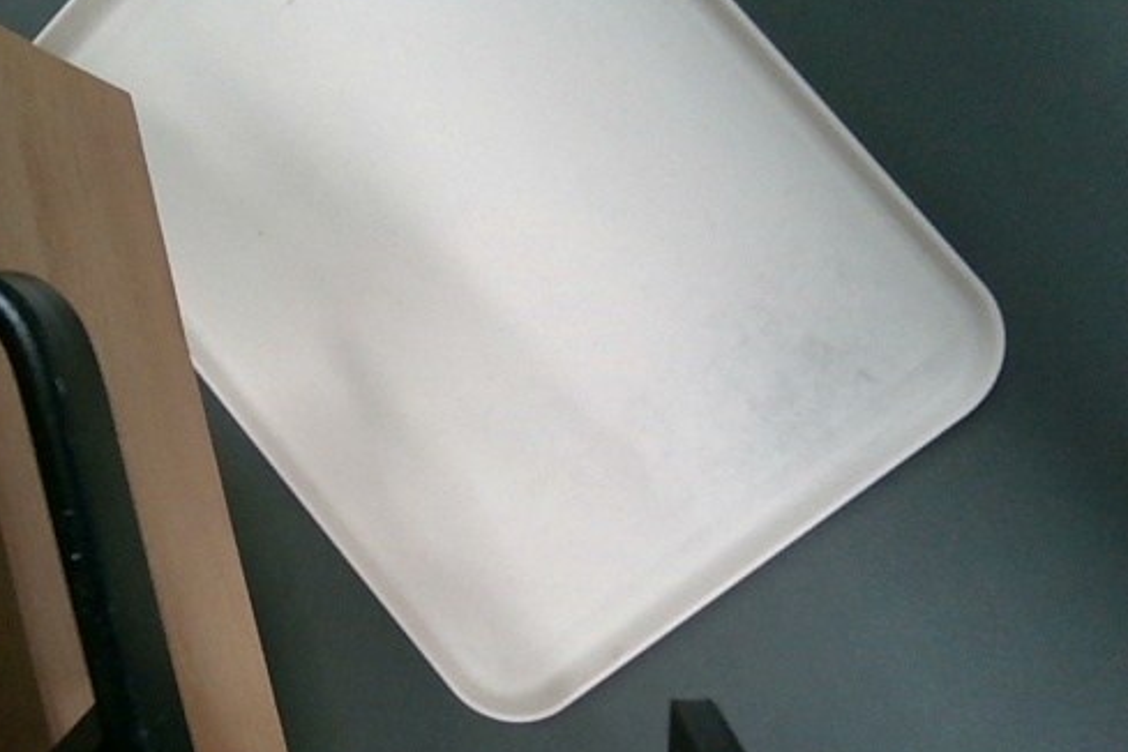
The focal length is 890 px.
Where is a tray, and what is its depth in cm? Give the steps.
Position in the image: (568, 307)
Edges: (234, 412), (739, 13)
Size in pixels = √((739 − 234)² + (412 − 13)²) = 644 px
Actual size ≈ 27.2 cm
Distance from the camera = focal length × actual size ÷ size in pixels = 890 × 27.2 ÷ 644 = 37.6 cm
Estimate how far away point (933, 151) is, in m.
0.339
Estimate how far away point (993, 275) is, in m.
0.339
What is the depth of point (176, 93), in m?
0.405
